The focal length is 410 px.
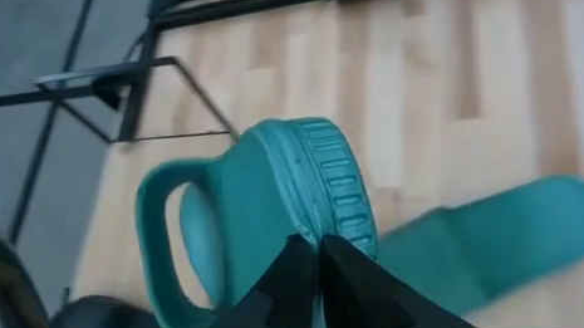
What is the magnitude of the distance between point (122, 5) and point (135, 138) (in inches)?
78.14

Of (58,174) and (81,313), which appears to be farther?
(58,174)

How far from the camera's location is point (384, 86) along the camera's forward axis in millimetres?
525

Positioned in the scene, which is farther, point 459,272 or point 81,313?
point 81,313

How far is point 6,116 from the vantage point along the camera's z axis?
2.211 m

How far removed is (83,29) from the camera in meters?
2.277

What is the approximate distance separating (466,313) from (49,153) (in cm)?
212.0

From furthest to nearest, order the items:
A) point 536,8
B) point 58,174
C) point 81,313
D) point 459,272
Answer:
1. point 58,174
2. point 536,8
3. point 81,313
4. point 459,272

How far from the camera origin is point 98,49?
2.163 meters

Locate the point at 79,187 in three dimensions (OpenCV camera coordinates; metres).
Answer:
(-0.963, 0.109, 1.812)

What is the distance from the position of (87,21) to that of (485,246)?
98.04 inches

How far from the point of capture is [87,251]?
0.526 metres

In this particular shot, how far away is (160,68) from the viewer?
0.685 meters

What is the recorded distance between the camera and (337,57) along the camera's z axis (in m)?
0.568

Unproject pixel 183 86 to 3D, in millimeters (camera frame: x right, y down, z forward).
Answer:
(-172, -123, 648)

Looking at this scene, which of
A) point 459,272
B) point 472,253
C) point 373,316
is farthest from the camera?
point 472,253

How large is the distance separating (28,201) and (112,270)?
5.705 ft

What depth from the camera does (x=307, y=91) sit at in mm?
564

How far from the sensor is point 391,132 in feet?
1.630

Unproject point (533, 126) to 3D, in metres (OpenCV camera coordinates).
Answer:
(0.260, -0.040, 0.444)

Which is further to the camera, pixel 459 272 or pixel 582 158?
pixel 582 158

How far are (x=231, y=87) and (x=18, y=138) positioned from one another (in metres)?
2.010

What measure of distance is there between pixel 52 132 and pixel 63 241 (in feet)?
2.049
